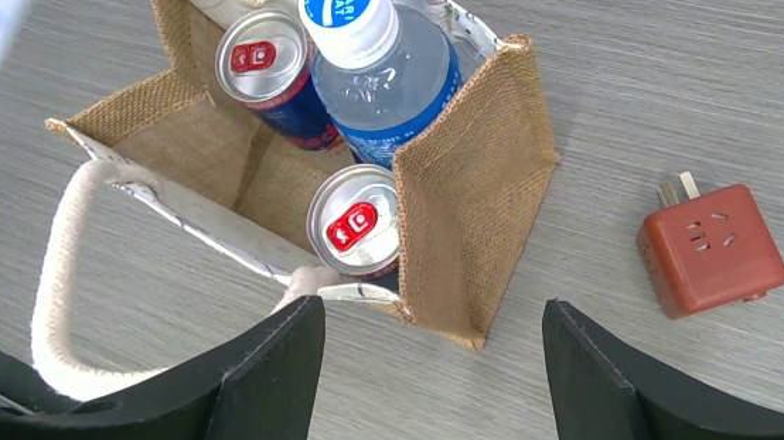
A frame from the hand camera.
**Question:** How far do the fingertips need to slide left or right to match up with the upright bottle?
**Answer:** Estimate: 2 cm to the left.

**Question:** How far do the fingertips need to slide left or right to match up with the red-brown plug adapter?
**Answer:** Estimate: 14 cm to the right.

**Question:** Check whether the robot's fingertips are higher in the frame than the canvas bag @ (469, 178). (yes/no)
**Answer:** No.

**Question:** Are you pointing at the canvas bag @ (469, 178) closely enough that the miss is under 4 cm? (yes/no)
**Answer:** No.

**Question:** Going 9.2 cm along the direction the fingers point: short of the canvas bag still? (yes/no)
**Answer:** Yes.

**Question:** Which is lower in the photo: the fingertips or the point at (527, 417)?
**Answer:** In the photo, the point at (527, 417) appears lower than the fingertips.

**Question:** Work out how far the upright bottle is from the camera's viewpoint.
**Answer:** Its depth is about 19 cm.

